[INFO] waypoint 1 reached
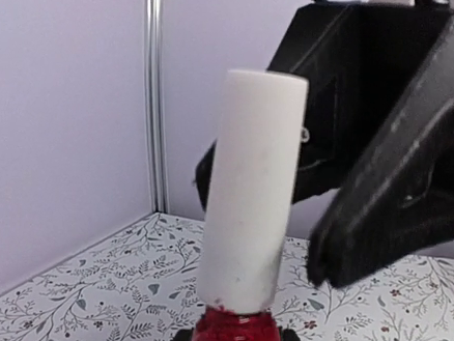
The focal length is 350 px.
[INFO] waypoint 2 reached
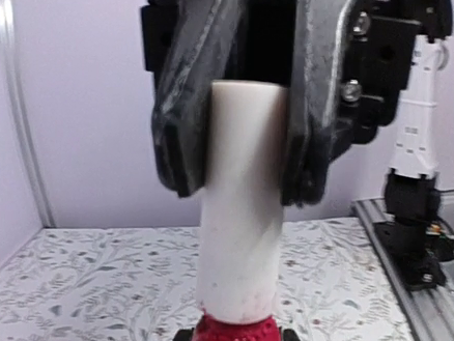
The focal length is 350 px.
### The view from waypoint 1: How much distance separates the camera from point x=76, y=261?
60.4 cm

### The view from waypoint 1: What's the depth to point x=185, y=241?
70.2 cm

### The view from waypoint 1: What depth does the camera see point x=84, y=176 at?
68.1 cm

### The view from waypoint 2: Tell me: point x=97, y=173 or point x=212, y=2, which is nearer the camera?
point x=212, y=2

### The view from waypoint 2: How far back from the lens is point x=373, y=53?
11.5 cm

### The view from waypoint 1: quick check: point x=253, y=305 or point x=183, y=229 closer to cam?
point x=253, y=305

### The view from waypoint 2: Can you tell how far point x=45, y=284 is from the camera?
54.6 cm

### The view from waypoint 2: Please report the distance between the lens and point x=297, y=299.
46.8 cm

